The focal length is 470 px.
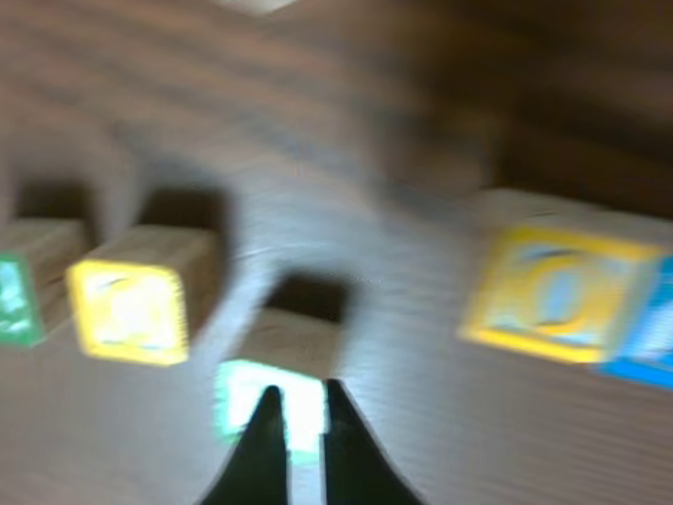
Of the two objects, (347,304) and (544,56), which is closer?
(544,56)

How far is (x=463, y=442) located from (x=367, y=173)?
9.6 centimetres

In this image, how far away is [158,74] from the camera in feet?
0.418

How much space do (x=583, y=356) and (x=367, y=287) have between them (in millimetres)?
58

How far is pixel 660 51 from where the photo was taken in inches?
4.44

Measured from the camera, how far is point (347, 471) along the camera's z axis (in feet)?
0.202

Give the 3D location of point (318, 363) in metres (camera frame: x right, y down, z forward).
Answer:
(-0.005, 0.030, 0.128)

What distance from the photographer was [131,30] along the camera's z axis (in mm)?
124

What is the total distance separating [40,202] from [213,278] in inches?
2.59

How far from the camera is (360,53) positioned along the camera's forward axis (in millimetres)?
120

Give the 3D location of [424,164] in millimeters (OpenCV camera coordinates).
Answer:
(23, -24, 128)

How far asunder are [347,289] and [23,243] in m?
0.099

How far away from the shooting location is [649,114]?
11.8 cm

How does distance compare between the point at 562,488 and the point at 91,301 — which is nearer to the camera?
the point at 91,301

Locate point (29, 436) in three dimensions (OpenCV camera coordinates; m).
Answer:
(-0.134, 0.081, 0.191)

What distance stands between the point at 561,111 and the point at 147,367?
0.155m

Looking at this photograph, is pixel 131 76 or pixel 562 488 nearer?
pixel 131 76

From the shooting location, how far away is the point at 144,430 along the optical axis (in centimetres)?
17.9

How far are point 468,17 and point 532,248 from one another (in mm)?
57

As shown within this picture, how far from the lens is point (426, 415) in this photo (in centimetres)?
15.8

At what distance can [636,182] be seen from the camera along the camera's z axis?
12.4 cm
